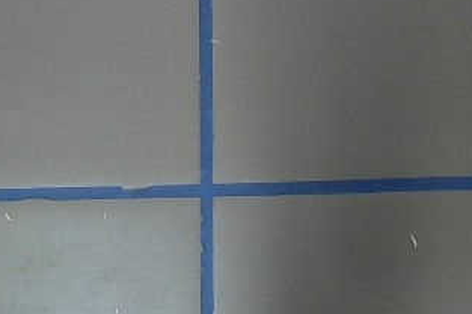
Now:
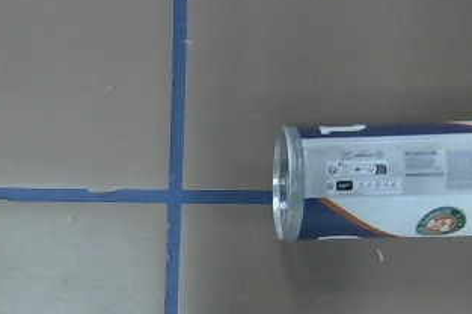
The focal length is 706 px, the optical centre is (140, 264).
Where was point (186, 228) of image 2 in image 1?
[218, 221]
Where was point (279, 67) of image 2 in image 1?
[307, 59]
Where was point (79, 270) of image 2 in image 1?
[117, 265]
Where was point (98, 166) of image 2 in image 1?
[133, 164]
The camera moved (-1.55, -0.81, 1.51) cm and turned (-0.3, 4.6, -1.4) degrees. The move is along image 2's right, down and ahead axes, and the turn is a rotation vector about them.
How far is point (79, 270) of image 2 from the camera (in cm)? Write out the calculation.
Match in image 1: (117, 265)
Lens distortion: small
Without the rotation = (117, 265) rotated by (0.3, -4.6, 1.4) degrees = (60, 260)
Disparity in x = 60 - 79 = -19 px
Pixels from centre = 60 - 140 = -80 px
Depth = (focal length * move right - pixels from centre * move ahead) / disparity = (706 * (-1.55) - (-80) * 1.51) / (-19) = (-1094.3 - (-120.8)) / (-19) = -973.5 / (-19) = 51.2 cm
